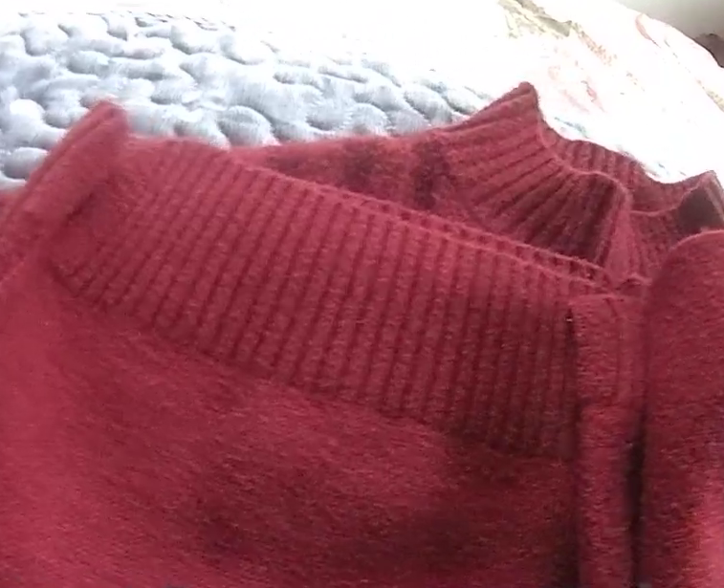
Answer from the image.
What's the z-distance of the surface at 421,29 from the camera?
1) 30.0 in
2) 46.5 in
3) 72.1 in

1)

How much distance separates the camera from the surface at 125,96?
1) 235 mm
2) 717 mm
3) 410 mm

1)

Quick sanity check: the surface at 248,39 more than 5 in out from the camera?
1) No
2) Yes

2)

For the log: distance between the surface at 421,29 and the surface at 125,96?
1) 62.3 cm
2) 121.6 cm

1)

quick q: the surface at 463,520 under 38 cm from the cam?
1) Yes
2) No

1)

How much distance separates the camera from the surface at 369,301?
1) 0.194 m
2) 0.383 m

1)

